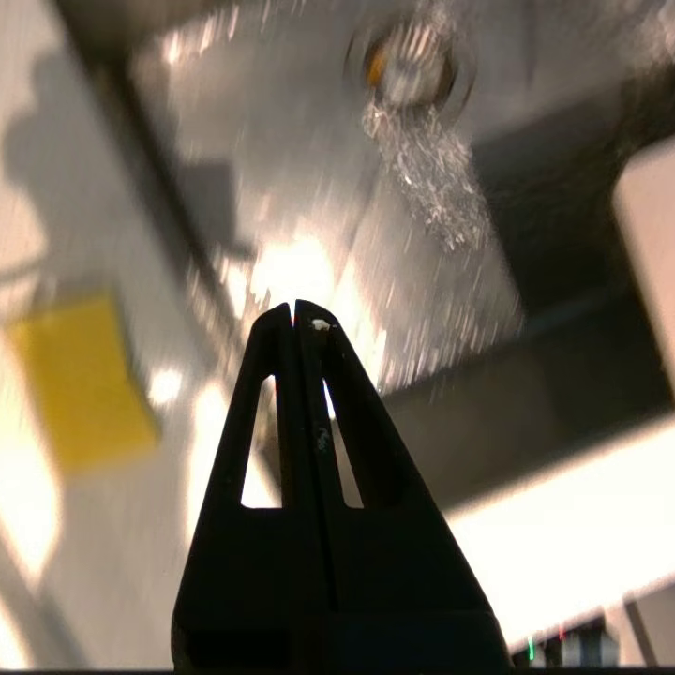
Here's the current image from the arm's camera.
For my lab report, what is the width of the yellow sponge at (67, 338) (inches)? 2.1 inches
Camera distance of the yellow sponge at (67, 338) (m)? 0.331 metres
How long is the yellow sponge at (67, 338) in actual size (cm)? 9.0 centimetres
